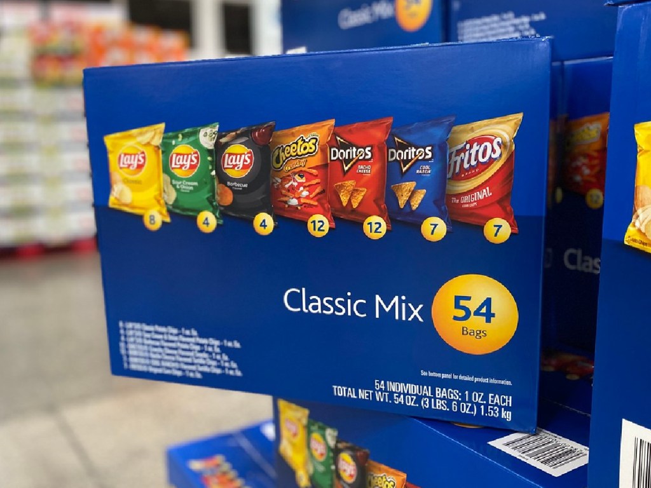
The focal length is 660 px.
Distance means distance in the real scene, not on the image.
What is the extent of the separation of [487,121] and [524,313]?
0.18 m

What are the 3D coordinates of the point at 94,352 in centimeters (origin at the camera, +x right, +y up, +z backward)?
(-81, -38, -232)

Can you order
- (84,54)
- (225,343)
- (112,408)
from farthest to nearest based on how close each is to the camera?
1. (84,54)
2. (112,408)
3. (225,343)

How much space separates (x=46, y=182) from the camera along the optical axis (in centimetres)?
447

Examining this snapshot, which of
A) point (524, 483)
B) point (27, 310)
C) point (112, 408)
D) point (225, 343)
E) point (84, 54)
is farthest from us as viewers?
point (84, 54)

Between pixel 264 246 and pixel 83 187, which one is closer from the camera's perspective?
pixel 264 246

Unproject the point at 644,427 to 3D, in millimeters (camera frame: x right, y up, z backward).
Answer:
(240, -138, -498)

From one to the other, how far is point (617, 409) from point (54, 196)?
4.51 metres

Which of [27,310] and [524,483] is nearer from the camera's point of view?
[524,483]

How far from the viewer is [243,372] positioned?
0.74 metres

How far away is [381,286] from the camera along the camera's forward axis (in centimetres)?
66

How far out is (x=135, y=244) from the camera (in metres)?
0.76

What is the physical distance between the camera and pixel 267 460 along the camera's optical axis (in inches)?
44.3

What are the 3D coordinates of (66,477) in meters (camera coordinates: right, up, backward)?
(-0.53, -0.48, -1.36)

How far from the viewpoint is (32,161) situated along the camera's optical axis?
439 cm

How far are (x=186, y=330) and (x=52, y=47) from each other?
161 inches

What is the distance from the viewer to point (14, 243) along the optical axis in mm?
4352

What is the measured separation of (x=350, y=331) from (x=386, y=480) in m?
0.18

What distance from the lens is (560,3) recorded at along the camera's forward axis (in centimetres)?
77

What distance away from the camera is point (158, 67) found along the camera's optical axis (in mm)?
701

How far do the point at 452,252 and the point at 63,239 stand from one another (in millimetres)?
4309

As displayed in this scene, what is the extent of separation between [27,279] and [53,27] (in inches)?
69.9

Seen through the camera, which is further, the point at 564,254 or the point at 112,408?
the point at 112,408
